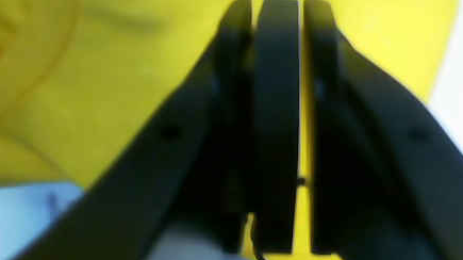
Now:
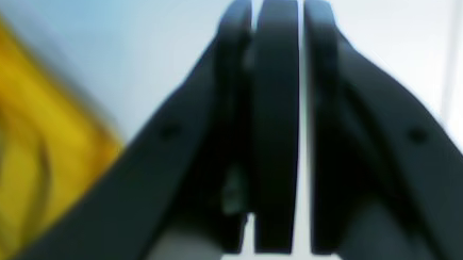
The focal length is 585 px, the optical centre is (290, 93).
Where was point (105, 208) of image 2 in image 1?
on the gripper
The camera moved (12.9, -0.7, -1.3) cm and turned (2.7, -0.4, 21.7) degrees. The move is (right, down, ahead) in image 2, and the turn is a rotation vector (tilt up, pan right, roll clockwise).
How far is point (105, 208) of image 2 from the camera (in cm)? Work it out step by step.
Same point in image 1: it moves with the camera, so can't triangulate
Estimated depth ≈ 7.0 cm
